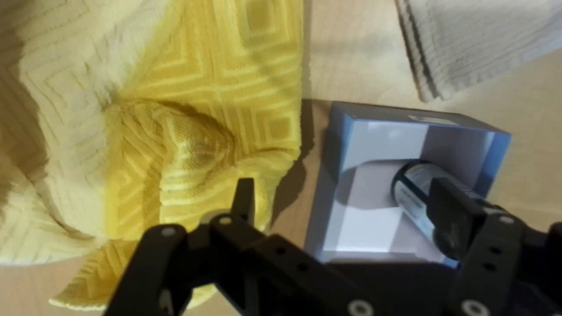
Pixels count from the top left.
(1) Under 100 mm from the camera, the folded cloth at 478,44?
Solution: No
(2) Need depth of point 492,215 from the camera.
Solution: 120 mm
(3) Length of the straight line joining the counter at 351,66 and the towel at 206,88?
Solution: 115 mm
